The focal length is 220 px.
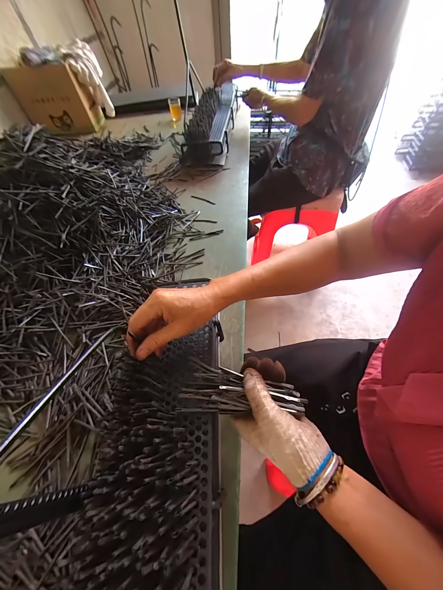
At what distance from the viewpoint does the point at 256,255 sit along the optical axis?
1239mm

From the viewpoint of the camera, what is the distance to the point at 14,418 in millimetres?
380

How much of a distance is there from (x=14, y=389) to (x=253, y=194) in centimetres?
85.6

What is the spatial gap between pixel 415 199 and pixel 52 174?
0.700 meters

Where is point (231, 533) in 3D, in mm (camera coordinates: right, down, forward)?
(12, 298, 273)

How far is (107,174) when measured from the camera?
1.948 feet

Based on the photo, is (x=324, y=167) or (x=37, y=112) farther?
(x=37, y=112)

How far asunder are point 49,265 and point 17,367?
0.727 feet

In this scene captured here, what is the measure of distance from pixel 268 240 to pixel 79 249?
808 mm

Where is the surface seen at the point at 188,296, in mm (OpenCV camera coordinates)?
(-42, 2, 273)

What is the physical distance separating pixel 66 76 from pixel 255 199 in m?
0.991

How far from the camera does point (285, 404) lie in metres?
0.261

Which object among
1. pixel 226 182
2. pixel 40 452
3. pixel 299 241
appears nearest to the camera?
pixel 40 452

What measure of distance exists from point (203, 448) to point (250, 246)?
1.302 m

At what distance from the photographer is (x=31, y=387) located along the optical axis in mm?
405

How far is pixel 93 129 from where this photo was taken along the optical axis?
3.641ft

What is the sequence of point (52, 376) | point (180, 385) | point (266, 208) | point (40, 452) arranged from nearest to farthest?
point (180, 385), point (40, 452), point (52, 376), point (266, 208)

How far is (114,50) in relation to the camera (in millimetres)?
1462

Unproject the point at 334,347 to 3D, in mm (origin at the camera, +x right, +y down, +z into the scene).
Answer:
(224, 105, 433)

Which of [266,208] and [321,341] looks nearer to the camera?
[321,341]

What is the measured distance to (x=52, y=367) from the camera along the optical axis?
0.423 meters

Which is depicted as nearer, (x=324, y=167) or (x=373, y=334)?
(x=324, y=167)

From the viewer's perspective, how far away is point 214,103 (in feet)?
2.980
